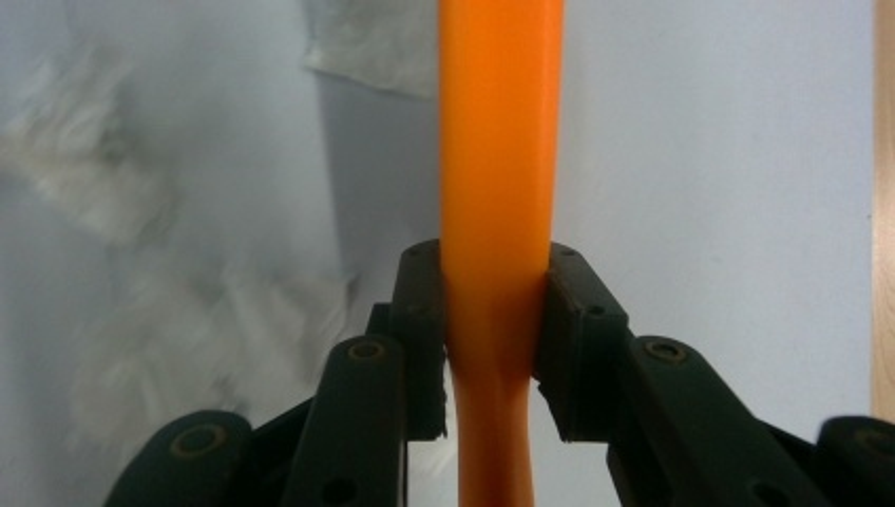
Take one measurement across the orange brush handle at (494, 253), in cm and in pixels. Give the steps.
Actual span ~ 2.0 cm
Opposite edges: (442, 253), (547, 253)
Span in the image = 547 - 442 = 105 px
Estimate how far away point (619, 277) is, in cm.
17.1
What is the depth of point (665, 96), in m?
0.17
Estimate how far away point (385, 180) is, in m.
0.14
